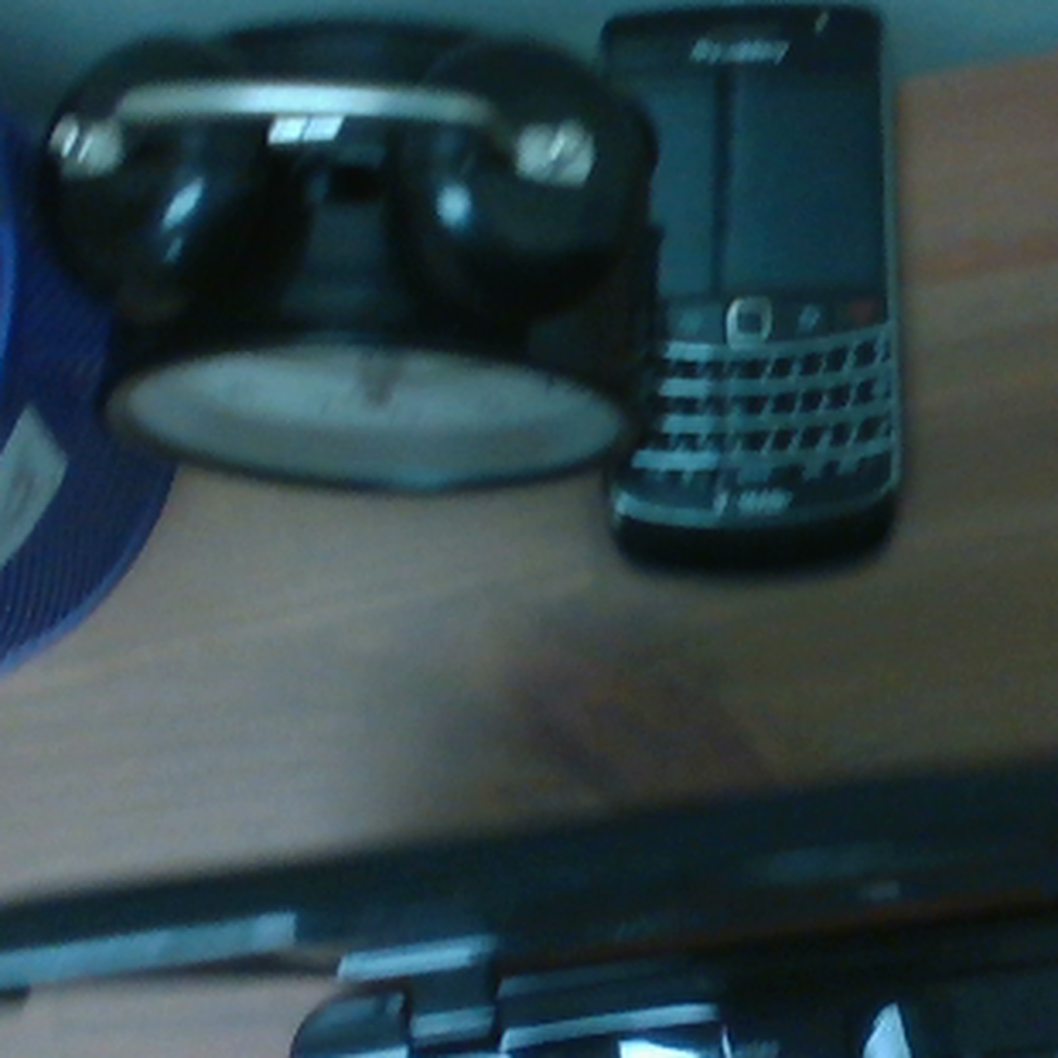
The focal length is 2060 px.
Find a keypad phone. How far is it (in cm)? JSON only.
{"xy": [755, 264], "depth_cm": 39.9}
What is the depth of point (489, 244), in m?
0.30
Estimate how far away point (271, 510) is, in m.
0.41
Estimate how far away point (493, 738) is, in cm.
40.0
